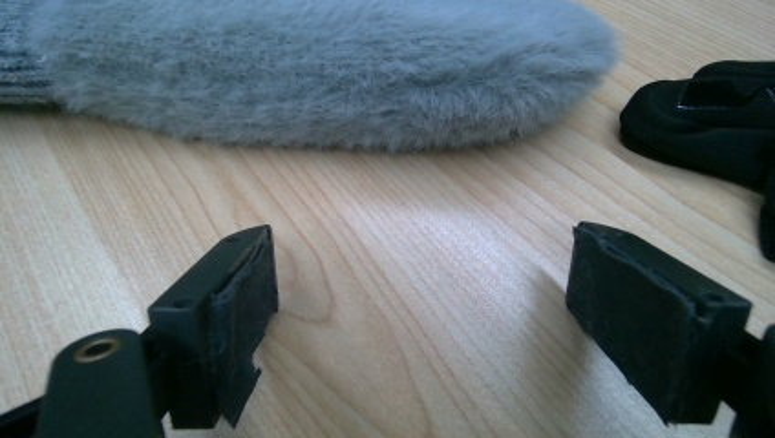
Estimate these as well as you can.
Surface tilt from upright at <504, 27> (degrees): 87
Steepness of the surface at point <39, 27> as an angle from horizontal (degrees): 29
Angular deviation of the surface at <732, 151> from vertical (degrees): 49
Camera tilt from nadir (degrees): 29
